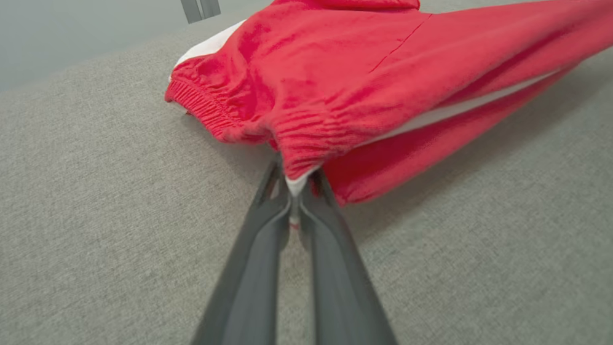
Please report the distance between the lens and point (42, 159). Answer in centimetres. Round it. Tell me briefly.
=> It's roughly 20 centimeters from the lens.
Please report the distance between the lens and point (7, 228). Answer in centimetres. Round it. Tell me briefly.
=> It's roughly 17 centimeters from the lens.
Please report the distance between the lens and point (404, 331). Answer in centimetres. Round it. Tell me briefly.
=> It's roughly 15 centimeters from the lens.
Please report the distance between the lens and point (104, 62). Answer in centimetres. Round it. Tell me briefly.
=> It's roughly 30 centimeters from the lens.
Please report the distance between the lens and point (611, 74). Answer in centimetres. Round it. Tell me briefly.
=> It's roughly 26 centimeters from the lens.
Please report the distance between the lens and point (80, 5). Answer in centimetres. Round it. Tell me briefly.
=> It's roughly 48 centimeters from the lens.
